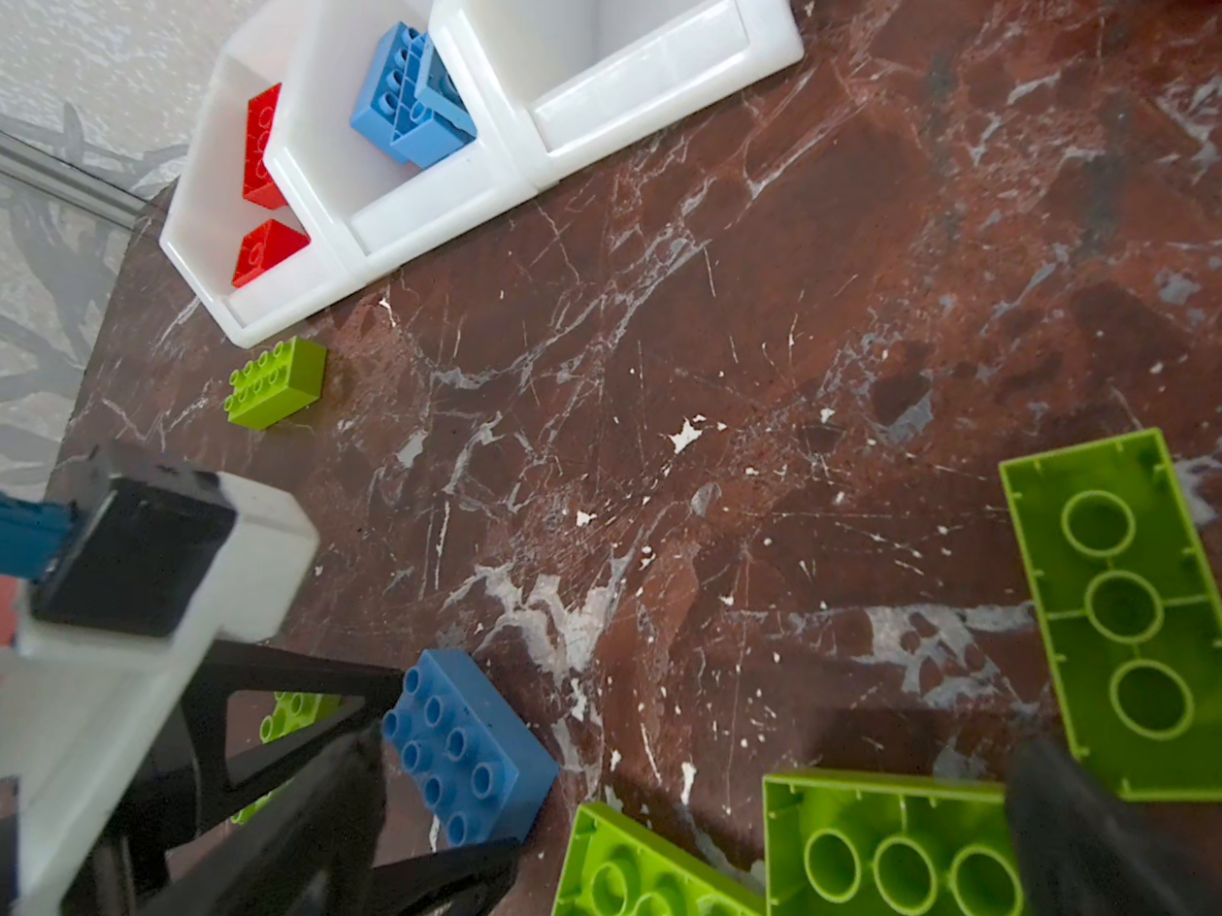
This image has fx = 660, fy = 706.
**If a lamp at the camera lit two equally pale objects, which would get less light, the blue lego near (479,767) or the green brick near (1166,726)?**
The blue lego.

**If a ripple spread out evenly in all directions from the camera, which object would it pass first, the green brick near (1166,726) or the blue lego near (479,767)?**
The green brick.

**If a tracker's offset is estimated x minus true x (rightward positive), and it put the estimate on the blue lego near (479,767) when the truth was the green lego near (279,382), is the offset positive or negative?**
Positive.

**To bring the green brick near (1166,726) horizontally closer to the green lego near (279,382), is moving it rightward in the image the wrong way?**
Yes.

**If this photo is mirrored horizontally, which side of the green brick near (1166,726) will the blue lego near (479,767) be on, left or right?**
Right.

